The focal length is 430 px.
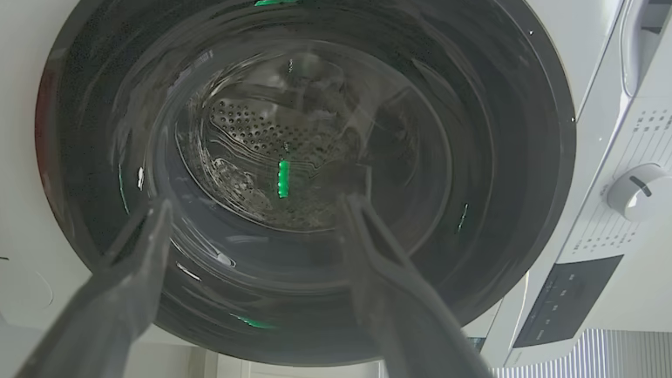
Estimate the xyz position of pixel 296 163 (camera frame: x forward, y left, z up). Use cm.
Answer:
(48.4, 4.5, 2.9)

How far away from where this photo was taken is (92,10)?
313 mm

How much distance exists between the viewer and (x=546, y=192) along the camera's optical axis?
416 mm

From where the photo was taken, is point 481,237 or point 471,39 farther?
point 481,237

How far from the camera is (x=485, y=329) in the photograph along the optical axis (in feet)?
1.948

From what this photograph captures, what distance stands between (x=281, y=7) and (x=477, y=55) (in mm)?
158

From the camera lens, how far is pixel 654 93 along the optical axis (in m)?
0.425

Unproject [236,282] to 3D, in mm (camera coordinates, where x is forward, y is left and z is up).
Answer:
(514, 121, -115)

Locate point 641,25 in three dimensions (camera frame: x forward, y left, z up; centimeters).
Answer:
(38.4, -25.1, 13.5)

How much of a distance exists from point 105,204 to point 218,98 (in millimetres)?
163

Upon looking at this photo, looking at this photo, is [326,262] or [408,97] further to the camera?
[326,262]

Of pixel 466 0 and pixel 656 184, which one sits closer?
pixel 466 0

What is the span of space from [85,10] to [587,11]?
0.407 meters

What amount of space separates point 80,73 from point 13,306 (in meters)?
0.436

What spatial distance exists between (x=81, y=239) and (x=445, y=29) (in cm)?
41.1

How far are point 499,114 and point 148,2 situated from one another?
0.303 m

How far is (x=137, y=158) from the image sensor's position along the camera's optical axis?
41.2 centimetres

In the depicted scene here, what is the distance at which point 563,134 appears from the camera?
0.389 meters

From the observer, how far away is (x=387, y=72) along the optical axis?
0.385 meters

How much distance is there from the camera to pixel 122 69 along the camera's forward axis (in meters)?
0.348

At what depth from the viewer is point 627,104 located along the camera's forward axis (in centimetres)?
42.7
